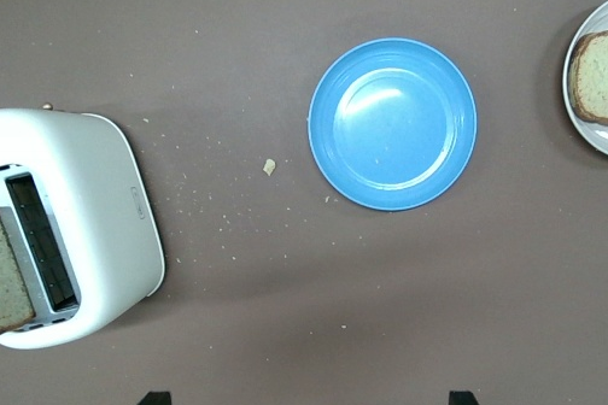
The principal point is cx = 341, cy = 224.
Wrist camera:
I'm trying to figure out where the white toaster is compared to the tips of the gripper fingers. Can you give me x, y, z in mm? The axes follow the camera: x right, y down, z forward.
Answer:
(-243, -109, 249)
